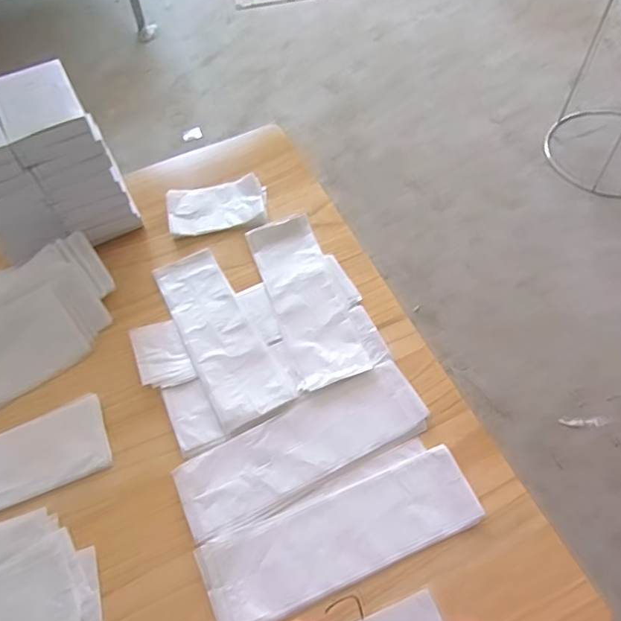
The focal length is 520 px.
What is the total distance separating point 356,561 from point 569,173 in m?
1.176

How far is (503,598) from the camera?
17.44 inches

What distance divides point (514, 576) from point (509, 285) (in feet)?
2.680

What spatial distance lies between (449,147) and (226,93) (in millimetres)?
673

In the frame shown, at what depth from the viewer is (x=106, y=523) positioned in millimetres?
500

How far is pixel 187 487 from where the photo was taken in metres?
0.508

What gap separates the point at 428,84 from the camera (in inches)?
57.51

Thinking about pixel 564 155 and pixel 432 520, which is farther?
pixel 564 155

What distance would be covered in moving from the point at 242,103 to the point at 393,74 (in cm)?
44.8

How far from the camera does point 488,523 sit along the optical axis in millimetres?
480

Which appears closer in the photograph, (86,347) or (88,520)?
(88,520)

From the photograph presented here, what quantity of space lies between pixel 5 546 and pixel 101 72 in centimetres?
153.0

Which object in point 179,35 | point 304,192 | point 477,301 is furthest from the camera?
point 179,35

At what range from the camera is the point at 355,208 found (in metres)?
1.356

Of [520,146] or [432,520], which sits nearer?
[432,520]

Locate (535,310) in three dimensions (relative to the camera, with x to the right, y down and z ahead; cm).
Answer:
(49.9, 0.1, 114.3)

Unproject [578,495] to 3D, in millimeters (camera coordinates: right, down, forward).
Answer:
(491, 339, 936)

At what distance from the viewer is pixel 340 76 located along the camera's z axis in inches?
61.45

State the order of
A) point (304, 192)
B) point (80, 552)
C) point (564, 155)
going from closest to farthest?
point (80, 552), point (304, 192), point (564, 155)

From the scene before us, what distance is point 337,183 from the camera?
138.0cm

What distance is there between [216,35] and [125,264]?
129.4cm

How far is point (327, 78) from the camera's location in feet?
5.120

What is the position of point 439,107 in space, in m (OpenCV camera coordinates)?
(0.348, -0.546, 1.407)
